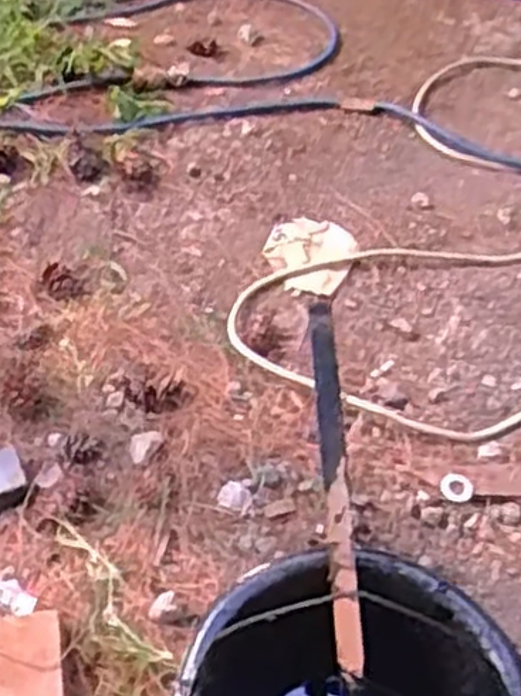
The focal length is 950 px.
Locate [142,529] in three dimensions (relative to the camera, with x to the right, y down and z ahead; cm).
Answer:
(-11.7, 17.9, 93.7)

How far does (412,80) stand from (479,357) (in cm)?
61.7

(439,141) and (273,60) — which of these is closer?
(439,141)

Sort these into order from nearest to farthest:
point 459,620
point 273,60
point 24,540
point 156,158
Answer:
1. point 459,620
2. point 24,540
3. point 156,158
4. point 273,60

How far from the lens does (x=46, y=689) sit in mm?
808

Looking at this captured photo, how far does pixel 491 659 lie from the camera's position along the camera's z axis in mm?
689

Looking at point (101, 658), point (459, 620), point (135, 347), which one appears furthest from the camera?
point (135, 347)

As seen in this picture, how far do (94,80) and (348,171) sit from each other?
0.412 meters

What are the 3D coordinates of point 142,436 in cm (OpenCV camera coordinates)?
(-12.5, 9.4, 100.8)

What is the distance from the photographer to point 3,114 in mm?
1417

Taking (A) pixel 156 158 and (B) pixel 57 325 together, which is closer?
(B) pixel 57 325

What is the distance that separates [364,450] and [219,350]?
20.8 centimetres

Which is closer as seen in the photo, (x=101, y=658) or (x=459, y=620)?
(x=459, y=620)

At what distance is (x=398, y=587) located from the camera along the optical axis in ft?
2.412

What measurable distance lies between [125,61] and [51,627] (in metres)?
0.949

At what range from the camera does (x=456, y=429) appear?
1037 millimetres

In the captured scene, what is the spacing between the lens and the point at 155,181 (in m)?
1.325

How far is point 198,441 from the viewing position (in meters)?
1.010

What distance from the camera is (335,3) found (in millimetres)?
1655

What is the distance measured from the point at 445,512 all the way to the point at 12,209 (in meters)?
0.718

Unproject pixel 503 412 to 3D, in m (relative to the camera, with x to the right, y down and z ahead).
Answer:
(0.271, 0.072, 1.063)

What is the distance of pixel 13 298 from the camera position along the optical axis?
1.169 metres

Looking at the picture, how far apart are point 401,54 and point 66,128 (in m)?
0.573
